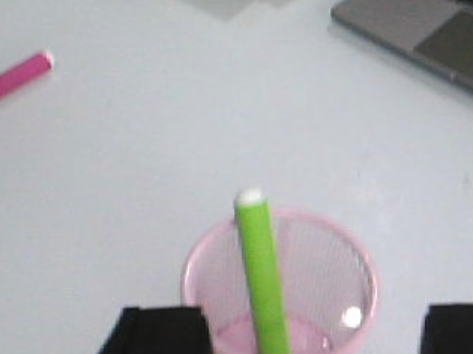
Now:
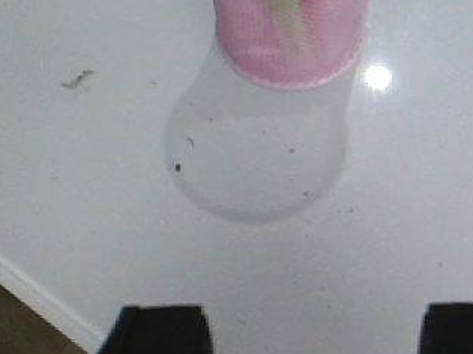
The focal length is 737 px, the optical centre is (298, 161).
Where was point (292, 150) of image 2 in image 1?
out of view
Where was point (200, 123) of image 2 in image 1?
out of view
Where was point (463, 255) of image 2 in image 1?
out of view
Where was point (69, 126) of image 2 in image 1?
out of view
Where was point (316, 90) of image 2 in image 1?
out of view
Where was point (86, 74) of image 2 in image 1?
out of view
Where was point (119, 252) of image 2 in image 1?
out of view
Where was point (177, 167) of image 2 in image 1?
out of view
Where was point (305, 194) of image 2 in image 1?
out of view
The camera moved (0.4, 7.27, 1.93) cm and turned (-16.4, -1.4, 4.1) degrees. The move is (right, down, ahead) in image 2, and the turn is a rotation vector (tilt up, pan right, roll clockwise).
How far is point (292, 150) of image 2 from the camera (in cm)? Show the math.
Match in image 1: out of view, so can't triangulate
Depth by eye: about 37.4 cm
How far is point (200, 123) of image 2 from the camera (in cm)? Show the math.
Match in image 1: out of view, so can't triangulate
Depth by eye: about 37.9 cm
